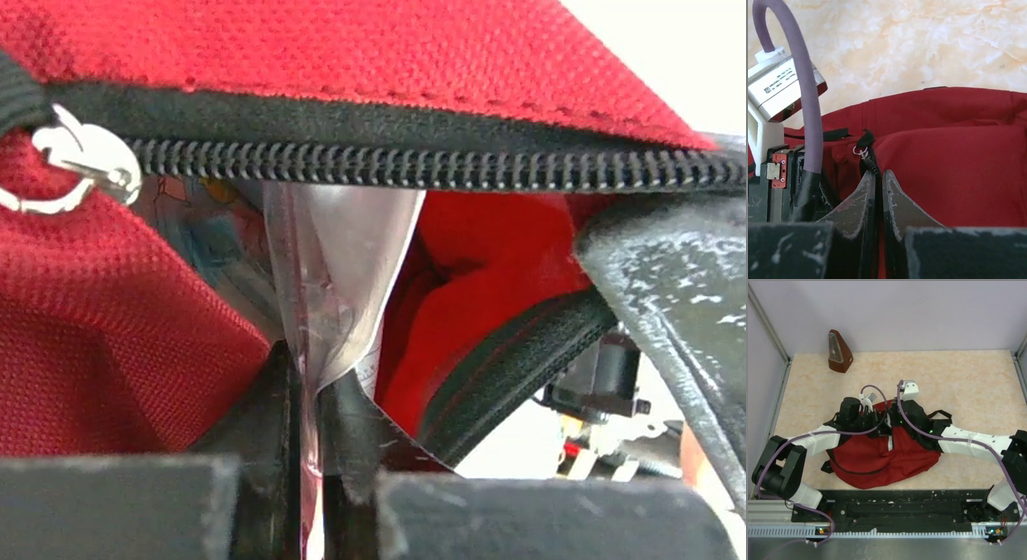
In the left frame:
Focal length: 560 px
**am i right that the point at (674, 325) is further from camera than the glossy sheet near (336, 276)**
Nope.

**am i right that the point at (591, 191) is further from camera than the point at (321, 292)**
Nope.

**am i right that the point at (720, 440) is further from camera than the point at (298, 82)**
Yep.

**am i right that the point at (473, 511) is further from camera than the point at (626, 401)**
Nope.

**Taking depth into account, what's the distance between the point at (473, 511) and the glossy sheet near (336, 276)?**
75 millimetres.

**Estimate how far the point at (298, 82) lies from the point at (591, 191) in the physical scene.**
37 millimetres.

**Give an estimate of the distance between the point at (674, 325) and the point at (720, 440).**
26 millimetres.

